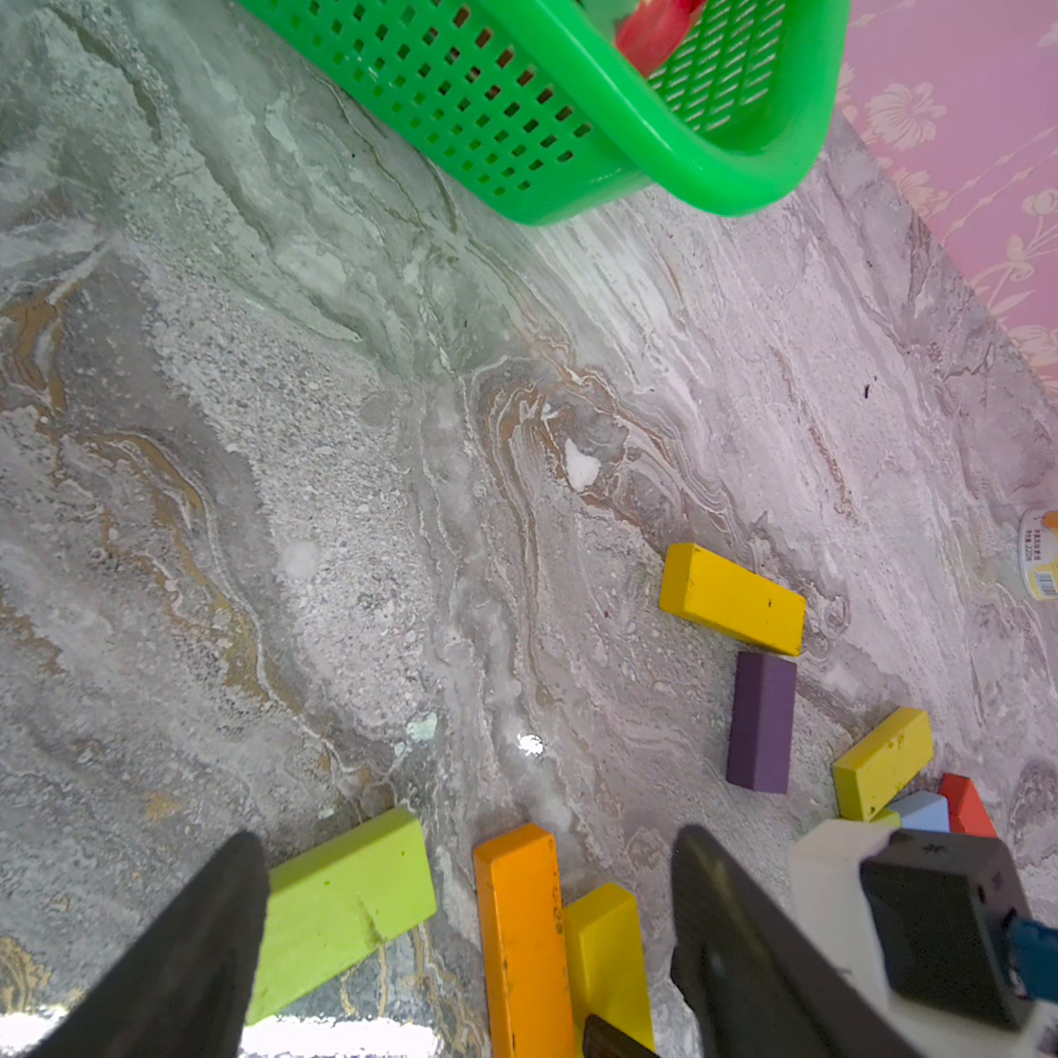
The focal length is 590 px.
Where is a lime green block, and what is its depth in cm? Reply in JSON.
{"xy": [344, 902], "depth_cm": 17.6}
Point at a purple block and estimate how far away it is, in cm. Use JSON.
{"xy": [763, 725], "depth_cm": 28.4}
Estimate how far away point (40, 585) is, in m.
0.15
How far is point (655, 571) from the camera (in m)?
0.28
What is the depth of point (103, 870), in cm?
15.8
